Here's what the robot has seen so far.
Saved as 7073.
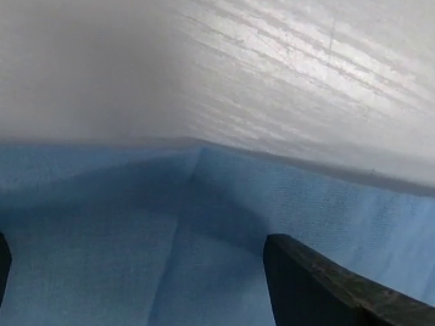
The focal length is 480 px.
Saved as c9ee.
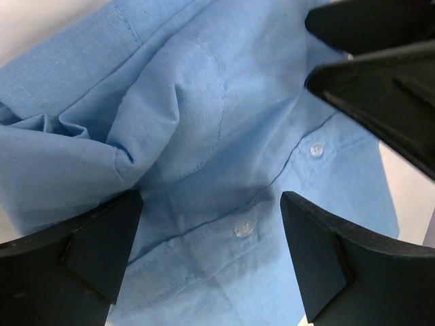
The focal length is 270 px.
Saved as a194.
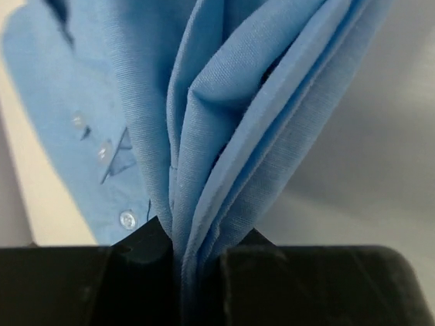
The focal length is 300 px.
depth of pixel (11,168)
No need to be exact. 47 cm.
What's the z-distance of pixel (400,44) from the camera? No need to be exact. 11 cm.
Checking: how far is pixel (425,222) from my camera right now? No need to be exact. 12 cm.
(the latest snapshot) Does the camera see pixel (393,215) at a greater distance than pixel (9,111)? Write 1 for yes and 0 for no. 0
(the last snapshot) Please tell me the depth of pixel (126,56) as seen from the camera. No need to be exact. 12 cm.
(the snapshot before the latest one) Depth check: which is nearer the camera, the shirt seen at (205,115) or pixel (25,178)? Pixel (25,178).
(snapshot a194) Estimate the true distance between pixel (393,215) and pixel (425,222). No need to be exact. 1 cm.
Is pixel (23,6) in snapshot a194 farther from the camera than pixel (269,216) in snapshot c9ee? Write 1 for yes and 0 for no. 1
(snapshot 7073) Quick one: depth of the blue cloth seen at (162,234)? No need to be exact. 15 cm.
